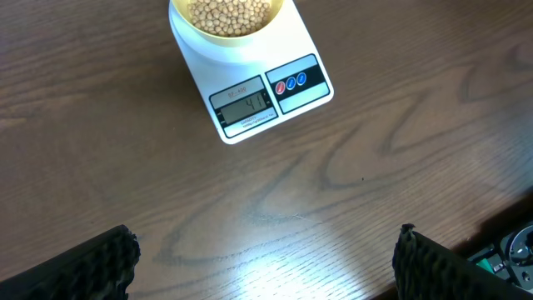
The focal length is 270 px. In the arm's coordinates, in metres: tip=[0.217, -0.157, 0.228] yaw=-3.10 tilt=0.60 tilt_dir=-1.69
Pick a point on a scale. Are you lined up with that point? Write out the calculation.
Scale: at (261, 79)
Spot straight below the gripper: (246, 204)
Offset right in the image ≈ 0.015 m
Offset up in the image ≈ 0.148 m
Image right, in the arm's axes = (cos(yaw), sin(yaw)) = (cos(-3.10), sin(-3.10)) = (-0.999, -0.042)
Image up, in the arm's axes = (-sin(yaw), cos(yaw)) = (0.042, -0.999)
Move = offset right × image right + offset up × image up = 0.015 × (-0.999, -0.042) + 0.148 × (0.042, -0.999) = (-0.009, -0.148) m
Target = tip + move = (0.217, -0.157) + (-0.009, -0.148) = (0.208, -0.305) m
Length of the move = √((-0.009)² + (-0.148)²) = 0.148 m
Lined up (within 0.02 m)? 0.148 ≥ 0.02, so no
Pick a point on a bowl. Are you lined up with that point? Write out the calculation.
Bowl: at (222, 41)
Spot straight below the gripper: (246, 204)
Offset right in the image ≈ -0.029 m
Offset up in the image ≈ 0.165 m
Image right, in the arm's axes = (cos(yaw), sin(yaw)) = (cos(-3.10), sin(-3.10)) = (-0.999, -0.042)
Image up, in the arm's axes = (-sin(yaw), cos(yaw)) = (0.042, -0.999)
Move = offset right × image right + offset up × image up = -0.029 × (-0.999, -0.042) + 0.165 × (0.042, -0.999) = (0.036, -0.164) m
Target = tip + move = (0.217, -0.157) + (0.036, -0.164) = (0.253, -0.321) m
Length of the move = √(0.036² + (-0.164)²) = 0.168 m
Lined up (within 0.02 m)? 0.168 ≥ 0.02, so no
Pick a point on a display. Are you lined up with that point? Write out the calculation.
Display: at (251, 104)
Spot straight below the gripper: (246, 204)
Offset right in the image ≈ 0.003 m
Offset up in the image ≈ 0.118 m
Image right, in the arm's axes = (cos(yaw), sin(yaw)) = (cos(-3.10), sin(-3.10)) = (-0.999, -0.042)
Image up, in the arm's axes = (-sin(yaw), cos(yaw)) = (0.042, -0.999)
Move = offset right × image right + offset up × image up = 0.003 × (-0.999, -0.042) + 0.118 × (0.042, -0.999) = (0.002, -0.118) m
Target = tip + move = (0.217, -0.157) + (0.002, -0.118) = (0.219, -0.275) m
Length of the move = √(0.002² + (-0.118)²) = 0.118 m
Lined up (within 0.02 m)? 0.118 ≥ 0.02, so no
